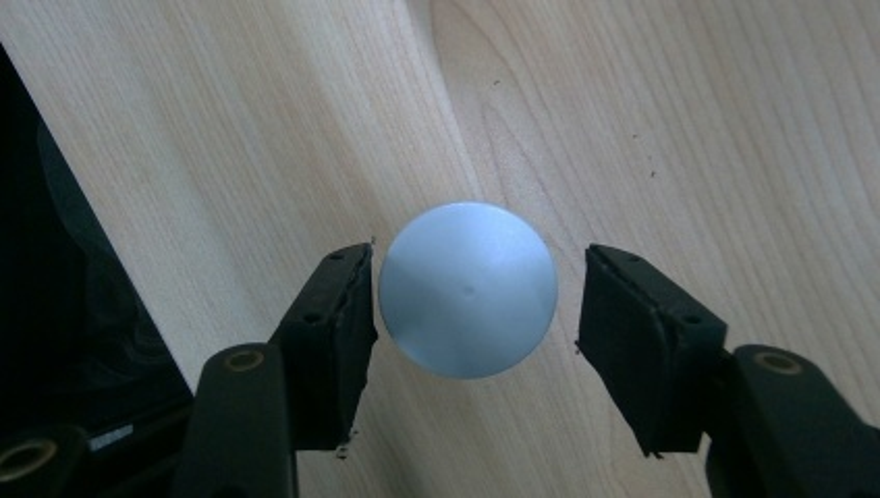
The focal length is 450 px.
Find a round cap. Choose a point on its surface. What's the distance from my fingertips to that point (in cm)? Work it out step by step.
Where the fingertips would meet: at (474, 275), depth ≈ 11.2 cm
Round cap: at (468, 289), depth ≈ 9.9 cm
Ahead = object depth − fingertip depth = 9.9 − 11.2 = -1.3 cm
Right of the fingertips ≈ -0.3 cm
Down from the fingertips ≈ 0.2 cm
Distance = √(ahead² + right² + down²) = √((-1.3)² + (-0.3)² + 0.2²) = 1.3 cm
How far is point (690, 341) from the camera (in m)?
0.07
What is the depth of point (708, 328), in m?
0.07
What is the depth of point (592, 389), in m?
0.16
